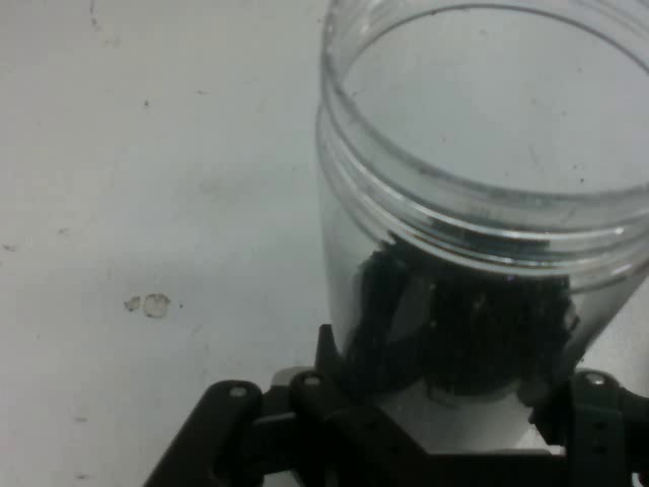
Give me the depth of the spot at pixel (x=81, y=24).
38.1 centimeters.
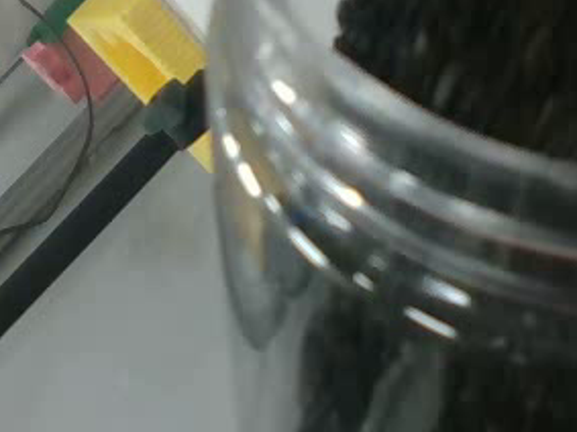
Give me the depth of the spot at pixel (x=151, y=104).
71.3 centimeters.
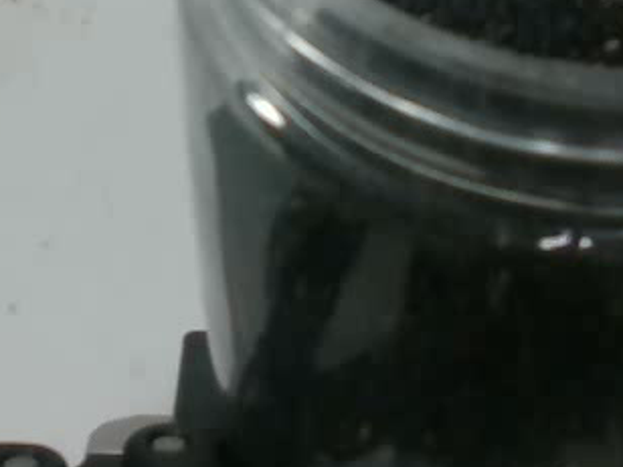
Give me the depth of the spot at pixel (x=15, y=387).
45.8 centimeters.
